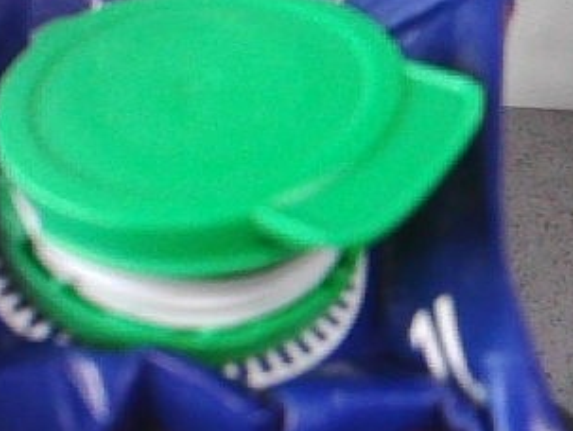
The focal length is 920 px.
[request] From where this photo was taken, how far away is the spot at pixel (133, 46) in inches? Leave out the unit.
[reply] 2.9
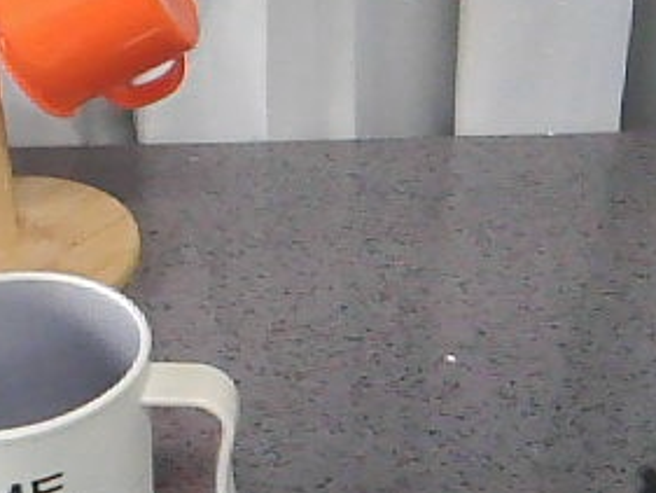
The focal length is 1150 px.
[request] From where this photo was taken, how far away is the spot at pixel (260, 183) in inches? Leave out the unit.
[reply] 24.3
